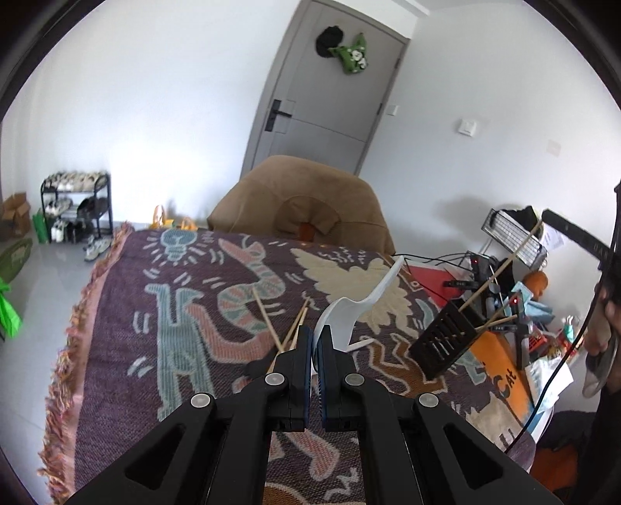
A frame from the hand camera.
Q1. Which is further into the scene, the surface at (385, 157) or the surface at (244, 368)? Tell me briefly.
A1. Looks like the surface at (385, 157).

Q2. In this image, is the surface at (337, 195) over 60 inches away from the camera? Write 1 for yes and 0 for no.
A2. 0

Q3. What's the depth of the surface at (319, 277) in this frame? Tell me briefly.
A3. Approximately 18.7 inches.

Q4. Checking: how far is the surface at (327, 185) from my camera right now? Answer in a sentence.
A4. The camera is 27.9 inches from the surface at (327, 185).

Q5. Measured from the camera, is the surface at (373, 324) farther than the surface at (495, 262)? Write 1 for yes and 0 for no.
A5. 0

